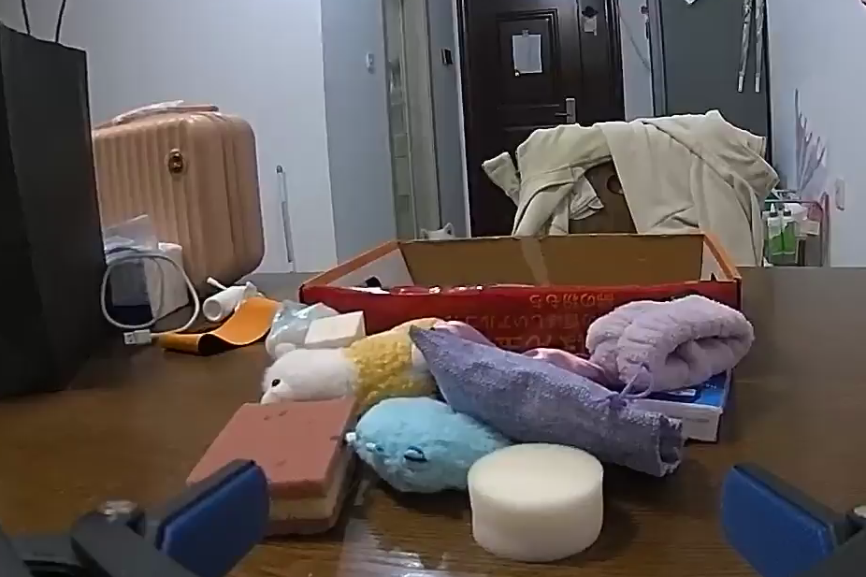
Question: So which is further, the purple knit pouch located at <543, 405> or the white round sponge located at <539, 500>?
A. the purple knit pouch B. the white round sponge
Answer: A. the purple knit pouch

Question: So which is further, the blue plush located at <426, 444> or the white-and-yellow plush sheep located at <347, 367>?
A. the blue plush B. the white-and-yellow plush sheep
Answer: B. the white-and-yellow plush sheep

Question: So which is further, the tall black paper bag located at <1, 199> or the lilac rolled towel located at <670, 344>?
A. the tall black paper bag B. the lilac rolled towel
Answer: A. the tall black paper bag

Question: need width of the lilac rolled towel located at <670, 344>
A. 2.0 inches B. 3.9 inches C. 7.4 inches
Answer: A. 2.0 inches

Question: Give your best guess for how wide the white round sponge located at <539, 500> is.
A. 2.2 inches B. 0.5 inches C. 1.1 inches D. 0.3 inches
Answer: A. 2.2 inches

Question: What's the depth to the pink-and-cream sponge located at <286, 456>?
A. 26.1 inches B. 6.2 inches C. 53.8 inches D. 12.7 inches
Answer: D. 12.7 inches

